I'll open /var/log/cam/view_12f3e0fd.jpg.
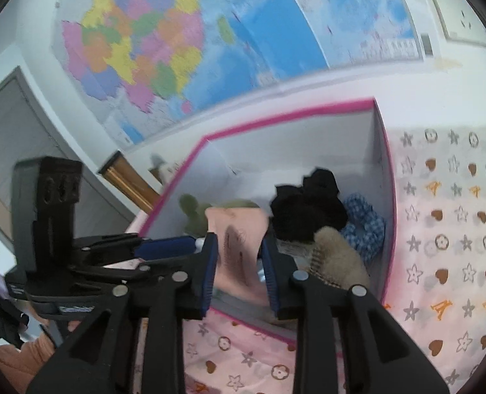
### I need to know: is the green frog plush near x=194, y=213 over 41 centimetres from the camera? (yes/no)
no

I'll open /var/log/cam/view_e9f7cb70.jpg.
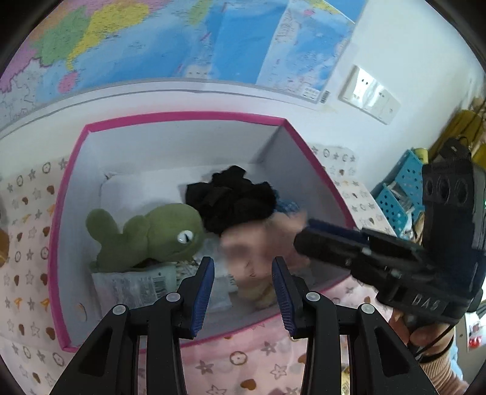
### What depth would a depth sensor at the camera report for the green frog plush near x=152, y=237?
about 16.2 centimetres

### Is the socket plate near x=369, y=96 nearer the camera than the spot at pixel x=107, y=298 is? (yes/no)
no

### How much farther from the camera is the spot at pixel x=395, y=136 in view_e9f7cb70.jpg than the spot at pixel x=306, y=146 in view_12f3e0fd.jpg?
16.0 centimetres

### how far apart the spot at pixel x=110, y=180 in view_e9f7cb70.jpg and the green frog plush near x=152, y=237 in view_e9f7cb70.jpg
about 15.3 centimetres

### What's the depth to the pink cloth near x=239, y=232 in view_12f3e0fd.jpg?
about 12.1 centimetres

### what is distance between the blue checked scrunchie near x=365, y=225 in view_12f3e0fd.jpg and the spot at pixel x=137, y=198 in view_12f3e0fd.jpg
about 50.5 centimetres

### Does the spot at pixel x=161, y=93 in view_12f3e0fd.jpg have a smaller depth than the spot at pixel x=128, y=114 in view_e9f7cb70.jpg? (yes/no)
no

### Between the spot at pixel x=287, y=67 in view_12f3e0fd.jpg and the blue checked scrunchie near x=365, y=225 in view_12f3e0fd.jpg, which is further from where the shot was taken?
the spot at pixel x=287, y=67 in view_12f3e0fd.jpg

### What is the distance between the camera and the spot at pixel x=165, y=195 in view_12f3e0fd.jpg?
about 28.9 centimetres

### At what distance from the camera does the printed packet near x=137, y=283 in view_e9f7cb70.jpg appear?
about 15.2 centimetres

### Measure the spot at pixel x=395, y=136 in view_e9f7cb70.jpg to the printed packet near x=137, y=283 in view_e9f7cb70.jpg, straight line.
about 74.3 centimetres

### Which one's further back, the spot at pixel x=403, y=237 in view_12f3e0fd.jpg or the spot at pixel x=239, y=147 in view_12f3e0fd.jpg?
the spot at pixel x=239, y=147 in view_12f3e0fd.jpg

